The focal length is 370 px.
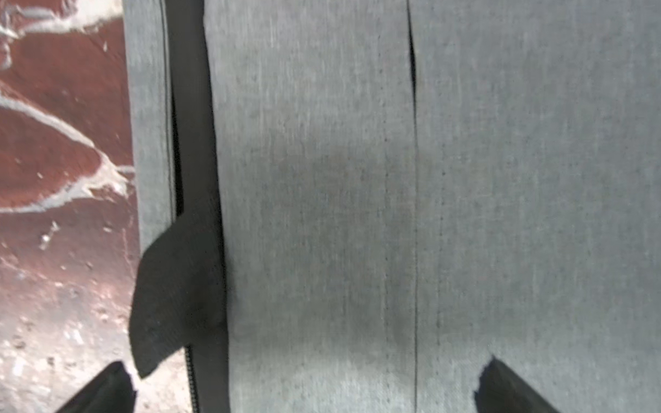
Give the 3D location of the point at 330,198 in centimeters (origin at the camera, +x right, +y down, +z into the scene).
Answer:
(-0.1, -0.3, 13.0)

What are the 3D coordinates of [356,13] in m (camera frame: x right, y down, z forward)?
(0.008, -0.061, 0.120)

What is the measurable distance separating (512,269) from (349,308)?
0.209 ft

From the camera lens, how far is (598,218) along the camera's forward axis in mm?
151

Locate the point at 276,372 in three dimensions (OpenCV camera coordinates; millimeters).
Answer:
(-20, 54, 133)

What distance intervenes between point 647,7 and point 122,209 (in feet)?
0.716

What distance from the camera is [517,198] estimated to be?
0.145 meters

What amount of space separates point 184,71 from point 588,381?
186 millimetres

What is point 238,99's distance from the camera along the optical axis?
118 mm

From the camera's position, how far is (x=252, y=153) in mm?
122

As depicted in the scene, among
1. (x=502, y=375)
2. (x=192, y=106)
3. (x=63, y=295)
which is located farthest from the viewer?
(x=63, y=295)

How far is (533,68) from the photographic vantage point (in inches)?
5.41

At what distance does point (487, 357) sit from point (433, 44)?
0.361ft

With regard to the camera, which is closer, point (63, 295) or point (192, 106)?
point (192, 106)

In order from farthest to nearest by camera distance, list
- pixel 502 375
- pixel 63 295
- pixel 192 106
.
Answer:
pixel 63 295 > pixel 192 106 > pixel 502 375

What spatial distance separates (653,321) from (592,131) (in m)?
0.074

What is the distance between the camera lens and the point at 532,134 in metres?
0.143

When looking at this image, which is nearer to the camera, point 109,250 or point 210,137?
point 210,137

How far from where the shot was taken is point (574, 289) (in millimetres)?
151

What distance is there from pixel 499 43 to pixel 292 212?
0.308ft

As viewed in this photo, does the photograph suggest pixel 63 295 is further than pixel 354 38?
Yes

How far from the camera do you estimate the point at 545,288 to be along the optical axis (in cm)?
14.9

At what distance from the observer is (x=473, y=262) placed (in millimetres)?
144
